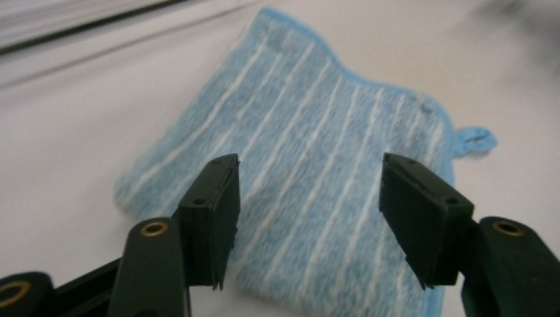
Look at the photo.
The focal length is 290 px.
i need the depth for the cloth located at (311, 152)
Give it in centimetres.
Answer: 18.1
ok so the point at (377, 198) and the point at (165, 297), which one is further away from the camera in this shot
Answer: point at (377, 198)
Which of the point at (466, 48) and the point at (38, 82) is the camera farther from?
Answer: point at (466, 48)
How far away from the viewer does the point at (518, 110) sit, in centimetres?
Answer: 23.7
